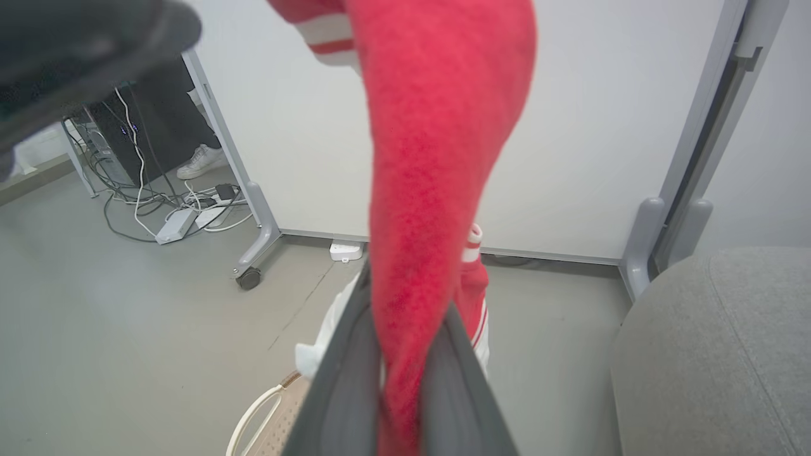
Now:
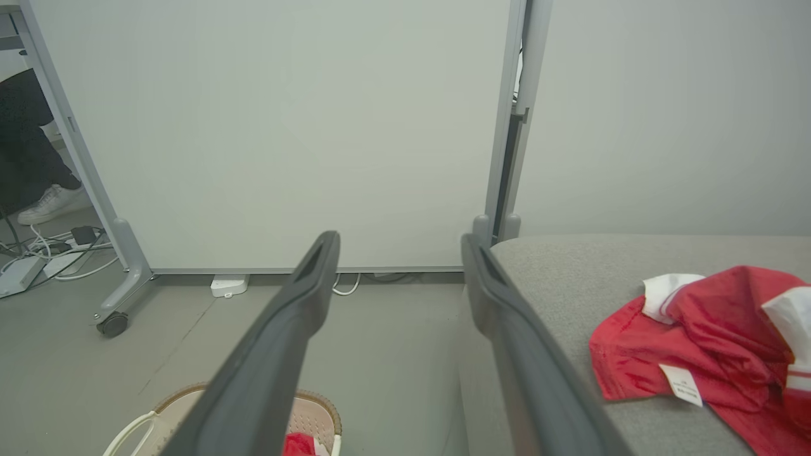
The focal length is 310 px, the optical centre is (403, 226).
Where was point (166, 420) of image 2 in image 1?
[292, 394]
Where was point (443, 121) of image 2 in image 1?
[621, 68]
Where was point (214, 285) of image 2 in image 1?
[333, 249]
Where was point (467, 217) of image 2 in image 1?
[633, 200]
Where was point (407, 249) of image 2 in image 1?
[541, 232]
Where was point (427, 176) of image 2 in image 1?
[584, 144]
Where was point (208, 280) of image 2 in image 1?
[328, 244]
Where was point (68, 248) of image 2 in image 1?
[214, 203]
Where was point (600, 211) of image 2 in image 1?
out of view
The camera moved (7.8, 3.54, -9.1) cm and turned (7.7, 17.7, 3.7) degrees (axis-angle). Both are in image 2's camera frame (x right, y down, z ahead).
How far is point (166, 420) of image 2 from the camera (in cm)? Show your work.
Match in image 1: (292, 394)
Lens distortion: too large to triangulate
Depth ~ 45.0 cm
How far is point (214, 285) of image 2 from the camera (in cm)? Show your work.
Match in image 1: (333, 249)
Lens distortion: small
With the camera's turn undone = (333, 249) rotated by (-7.7, -17.7, -3.7) degrees = (221, 306)
Shift in y = 306 - 285 = 21 px
Pixels from centre = 306 - 226 = 80 px
Depth = (focal length * move down - pixels from centre * move ahead) / shift = (310 * 3.54 - 80 * (-9.1)) / 21 = (1097.4 - (-728)) / 21 = 1825.4 / 21 = 86.9 cm
